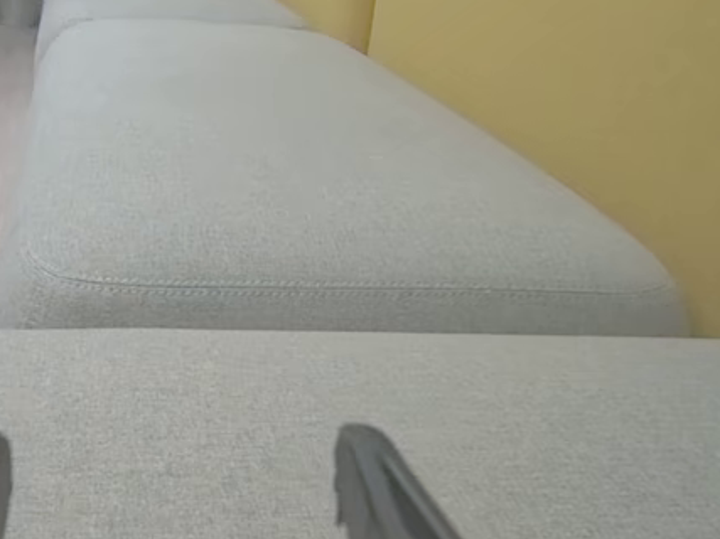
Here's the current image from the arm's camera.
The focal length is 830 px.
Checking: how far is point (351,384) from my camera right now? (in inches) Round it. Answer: roughly 16 inches
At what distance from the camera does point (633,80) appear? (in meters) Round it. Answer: roughly 0.89 meters
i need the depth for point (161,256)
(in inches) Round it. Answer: roughly 23 inches
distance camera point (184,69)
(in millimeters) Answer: roughly 1083 millimeters
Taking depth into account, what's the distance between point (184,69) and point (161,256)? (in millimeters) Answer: roughly 554 millimeters
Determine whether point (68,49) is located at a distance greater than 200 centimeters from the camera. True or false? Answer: false
